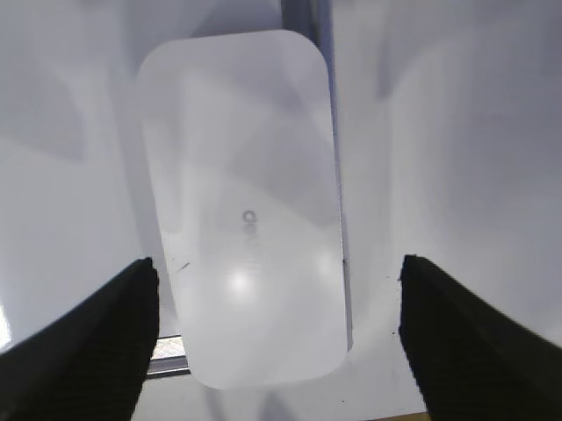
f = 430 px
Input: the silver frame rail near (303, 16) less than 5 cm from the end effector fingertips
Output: No.
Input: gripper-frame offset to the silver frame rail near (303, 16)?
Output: Right 1.1 cm, then up 6.7 cm, then forward 7.9 cm.
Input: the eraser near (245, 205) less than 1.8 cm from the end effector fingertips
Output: No.
